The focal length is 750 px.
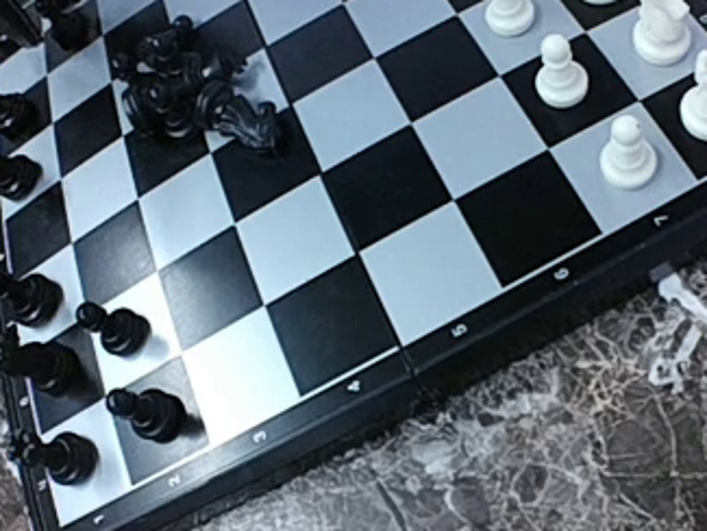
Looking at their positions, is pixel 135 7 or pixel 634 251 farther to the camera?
pixel 135 7

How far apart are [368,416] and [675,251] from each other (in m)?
0.096

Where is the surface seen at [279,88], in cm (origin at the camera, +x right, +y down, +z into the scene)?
(-2.6, -6.1, 25.5)

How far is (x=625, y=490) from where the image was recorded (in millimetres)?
184

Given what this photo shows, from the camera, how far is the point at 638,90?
207 millimetres

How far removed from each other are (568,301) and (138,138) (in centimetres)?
16.9

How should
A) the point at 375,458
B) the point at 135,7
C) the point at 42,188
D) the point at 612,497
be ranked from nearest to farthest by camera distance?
the point at 612,497
the point at 375,458
the point at 42,188
the point at 135,7

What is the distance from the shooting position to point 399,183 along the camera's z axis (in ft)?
0.735

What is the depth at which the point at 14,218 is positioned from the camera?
28.2cm

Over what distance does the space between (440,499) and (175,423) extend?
0.082 m

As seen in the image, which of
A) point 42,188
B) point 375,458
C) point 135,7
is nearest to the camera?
point 375,458

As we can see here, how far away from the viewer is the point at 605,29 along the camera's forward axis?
0.717 feet

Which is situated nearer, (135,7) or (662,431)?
(662,431)

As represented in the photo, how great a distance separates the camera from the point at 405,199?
22.1 cm

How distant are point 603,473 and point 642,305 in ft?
0.161

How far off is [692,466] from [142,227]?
192 mm

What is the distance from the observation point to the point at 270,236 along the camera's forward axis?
0.233 meters

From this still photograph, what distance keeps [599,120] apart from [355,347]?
97 millimetres

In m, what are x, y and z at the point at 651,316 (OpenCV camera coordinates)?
(0.084, 0.014, 0.198)

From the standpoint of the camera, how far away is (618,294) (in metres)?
0.195

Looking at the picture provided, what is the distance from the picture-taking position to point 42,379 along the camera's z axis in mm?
234

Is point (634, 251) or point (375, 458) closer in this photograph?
point (634, 251)

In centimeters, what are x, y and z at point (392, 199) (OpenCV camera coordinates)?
(1.2, -2.0, 22.3)
